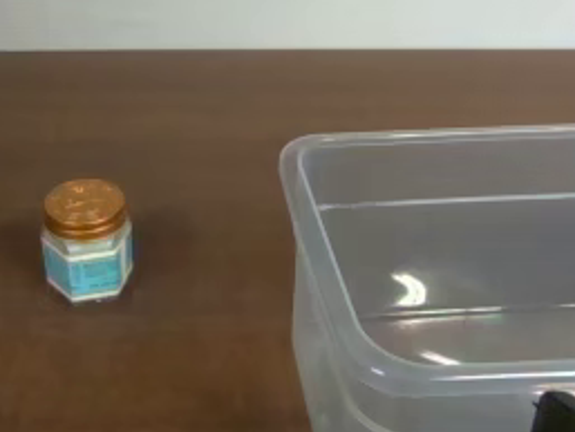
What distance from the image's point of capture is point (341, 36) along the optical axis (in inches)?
24.39

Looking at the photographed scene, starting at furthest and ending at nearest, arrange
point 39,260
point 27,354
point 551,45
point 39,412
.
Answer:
point 551,45 > point 39,260 > point 27,354 > point 39,412

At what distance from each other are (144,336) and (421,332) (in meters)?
0.13

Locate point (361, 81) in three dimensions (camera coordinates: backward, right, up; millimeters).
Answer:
(-579, 56, 105)

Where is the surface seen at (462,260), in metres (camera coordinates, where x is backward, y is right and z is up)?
(-0.355, 0.079, -0.020)

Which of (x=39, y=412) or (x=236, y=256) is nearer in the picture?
(x=39, y=412)

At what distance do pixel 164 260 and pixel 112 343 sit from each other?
0.211 ft

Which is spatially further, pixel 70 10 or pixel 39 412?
pixel 70 10

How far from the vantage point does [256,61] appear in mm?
599

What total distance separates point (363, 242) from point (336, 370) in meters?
0.13

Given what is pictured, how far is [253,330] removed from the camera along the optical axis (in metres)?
0.35

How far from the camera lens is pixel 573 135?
0.32 m

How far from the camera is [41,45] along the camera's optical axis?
1.925ft

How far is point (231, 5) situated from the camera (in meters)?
0.59

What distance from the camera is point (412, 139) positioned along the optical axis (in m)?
0.32

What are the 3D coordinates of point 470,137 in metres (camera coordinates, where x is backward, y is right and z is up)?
(-0.318, 0.075, 0.033)

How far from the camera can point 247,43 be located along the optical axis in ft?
2.00

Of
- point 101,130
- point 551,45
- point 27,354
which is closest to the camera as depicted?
point 27,354

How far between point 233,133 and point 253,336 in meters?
0.19

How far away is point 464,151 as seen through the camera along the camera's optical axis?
0.32 m

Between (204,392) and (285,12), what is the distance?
1.237ft

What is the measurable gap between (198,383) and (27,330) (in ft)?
0.28

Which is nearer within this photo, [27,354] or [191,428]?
[191,428]
